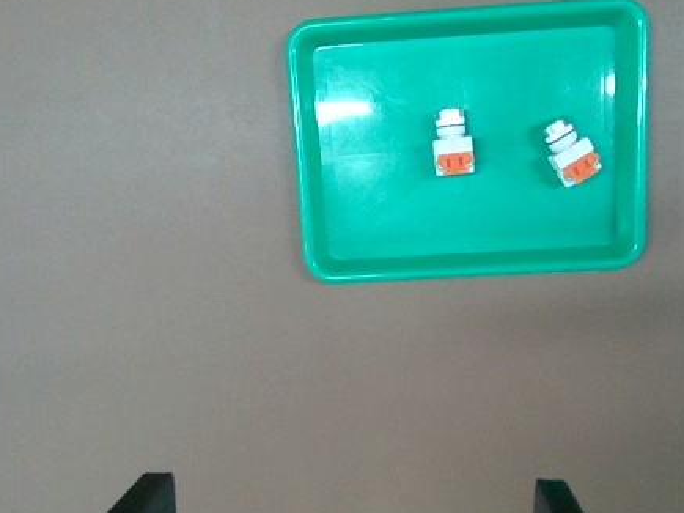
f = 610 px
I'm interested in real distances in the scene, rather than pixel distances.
- the spot at pixel (x=535, y=391) → the spot at pixel (x=397, y=312) length: 0.173 m
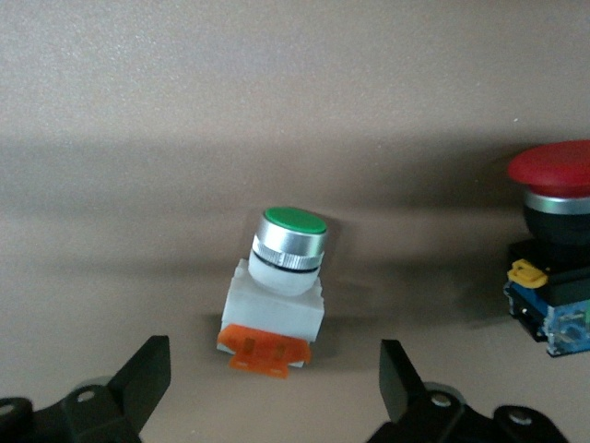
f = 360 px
- the spot at pixel (x=441, y=207) → the spot at pixel (x=325, y=58) length: 0.074 m
